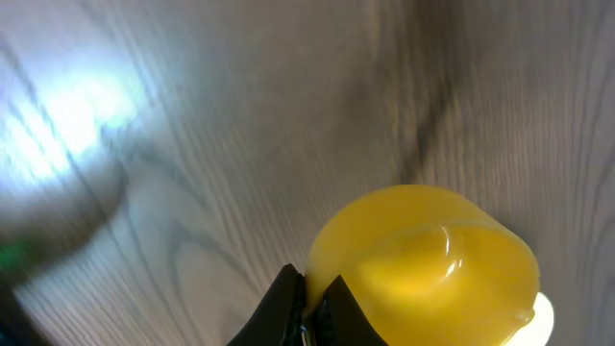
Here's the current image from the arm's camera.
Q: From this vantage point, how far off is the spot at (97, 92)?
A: about 9.0 inches
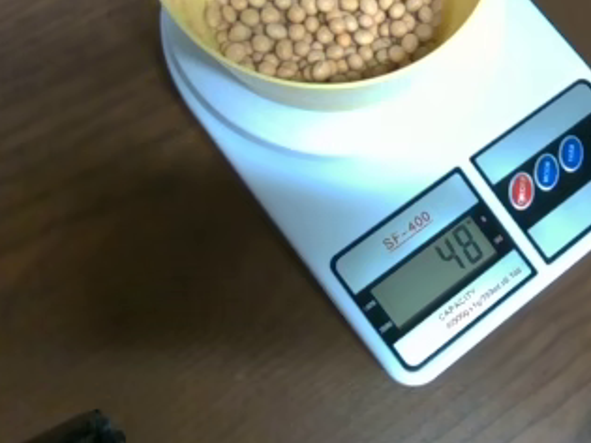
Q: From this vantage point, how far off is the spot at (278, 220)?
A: about 9.6 inches
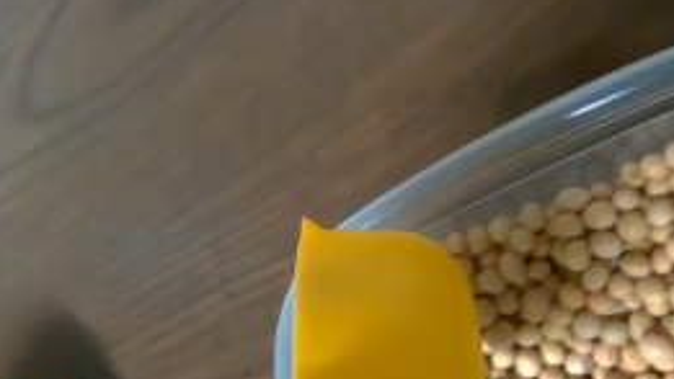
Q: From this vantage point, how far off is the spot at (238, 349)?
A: about 12.9 inches
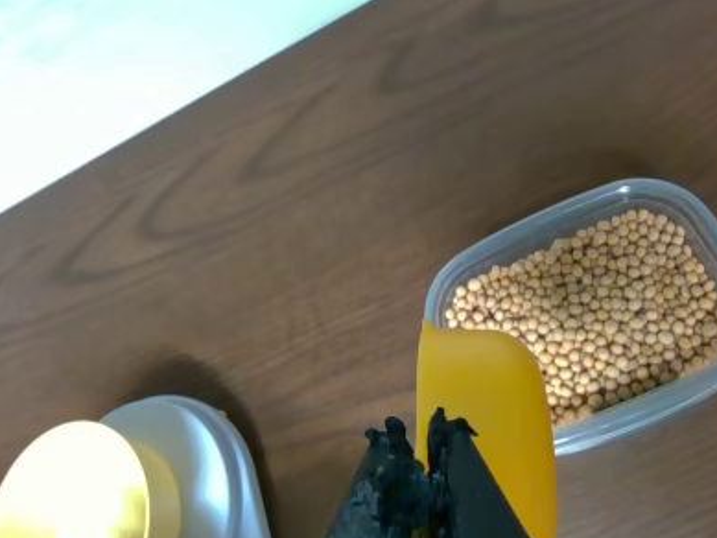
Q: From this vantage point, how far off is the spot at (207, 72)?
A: about 21.4 inches
